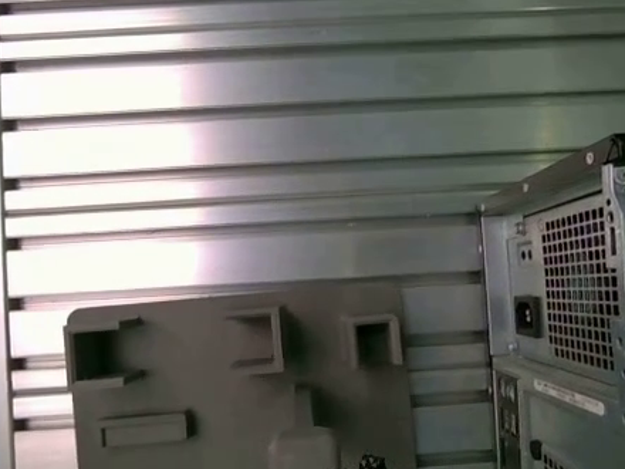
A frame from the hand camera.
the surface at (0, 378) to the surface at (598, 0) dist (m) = 0.478
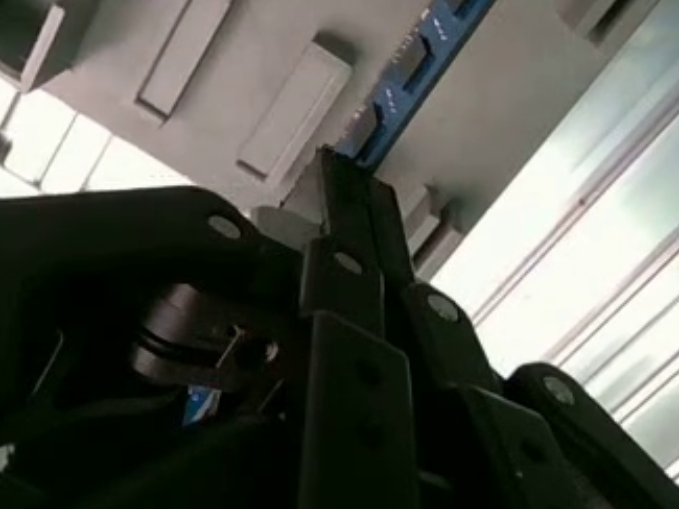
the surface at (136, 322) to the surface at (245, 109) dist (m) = 0.208
